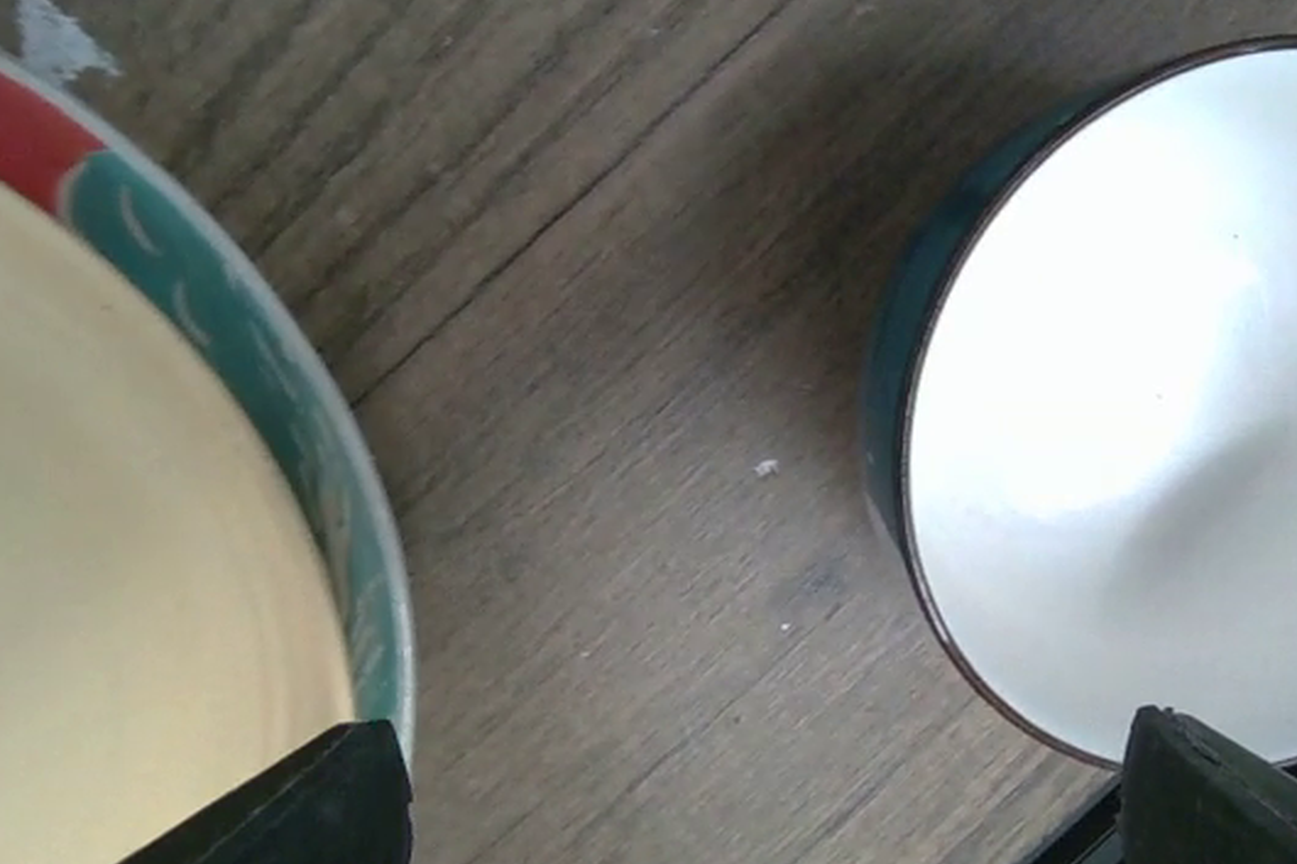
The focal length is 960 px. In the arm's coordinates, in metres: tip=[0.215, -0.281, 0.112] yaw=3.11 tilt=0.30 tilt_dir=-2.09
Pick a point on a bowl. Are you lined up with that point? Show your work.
Bowl: pixel (1197, 402)
Going straight down, the gripper lands at: (692, 507)
Error right in the image ~ 0.102 m
Error up in the image ~ 0.020 m
Image right, in the arm's axes = (cos(yaw), sin(yaw)) = (cos(3.11), sin(3.11)) = (-1.000, 0.032)
Image up, in the arm's axes = (-sin(yaw), cos(yaw)) = (-0.032, -1.000)
Move = error right * image right + error up * image up = 0.102 * (-1.000, 0.032) + 0.020 * (-0.032, -1.000) = (-0.103, -0.017) m
Target = tip + move = (0.215, -0.281) + (-0.103, -0.017) = (0.112, -0.298) m
Length of the move = sqrt((-0.103)**2 + (-0.017)**2) = 0.104 m
Lined up (within 0.02 m)? 0.104 >= 0.02, so no
